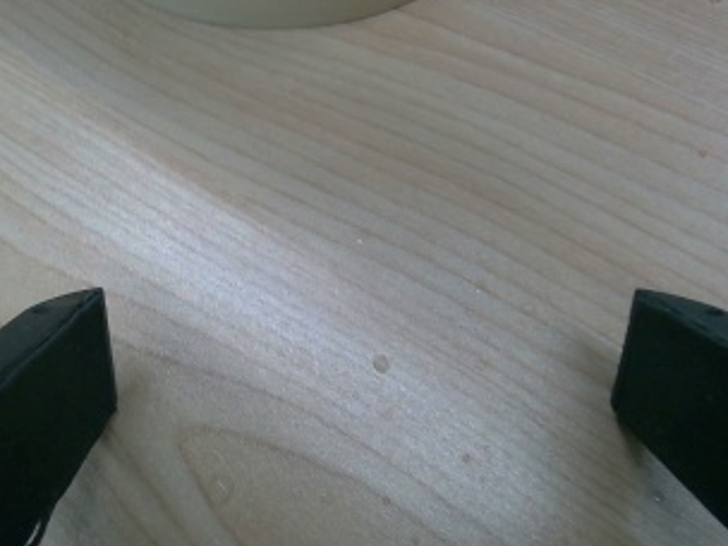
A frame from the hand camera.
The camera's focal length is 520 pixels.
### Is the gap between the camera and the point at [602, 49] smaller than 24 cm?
Yes.

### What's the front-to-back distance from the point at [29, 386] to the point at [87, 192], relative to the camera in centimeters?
Approximately 5.1 cm.

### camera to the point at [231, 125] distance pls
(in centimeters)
Approximately 12.2 cm.

